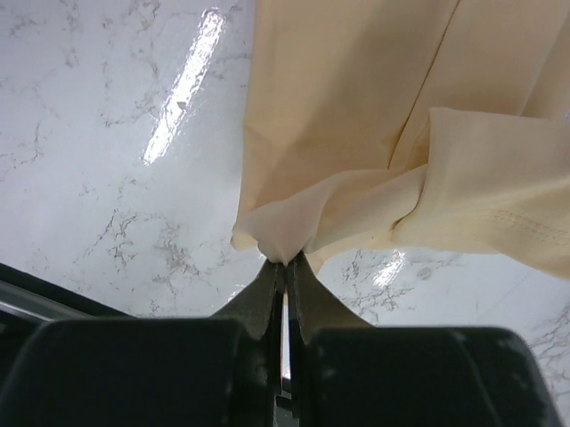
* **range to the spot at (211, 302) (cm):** 30
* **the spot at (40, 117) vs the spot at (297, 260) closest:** spot at (297, 260)
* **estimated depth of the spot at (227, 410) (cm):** 3
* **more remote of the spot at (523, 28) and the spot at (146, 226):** spot at (146, 226)
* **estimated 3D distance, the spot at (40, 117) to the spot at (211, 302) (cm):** 18
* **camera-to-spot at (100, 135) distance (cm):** 23
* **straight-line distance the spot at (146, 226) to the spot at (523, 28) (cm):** 28
